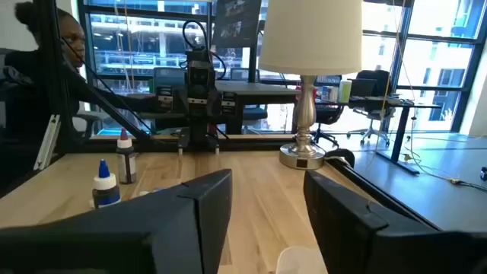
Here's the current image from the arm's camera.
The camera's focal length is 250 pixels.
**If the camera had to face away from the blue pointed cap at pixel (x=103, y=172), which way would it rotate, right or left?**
right

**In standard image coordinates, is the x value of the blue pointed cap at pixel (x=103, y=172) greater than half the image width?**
no

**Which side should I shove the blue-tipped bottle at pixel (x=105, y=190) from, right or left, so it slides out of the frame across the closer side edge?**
right

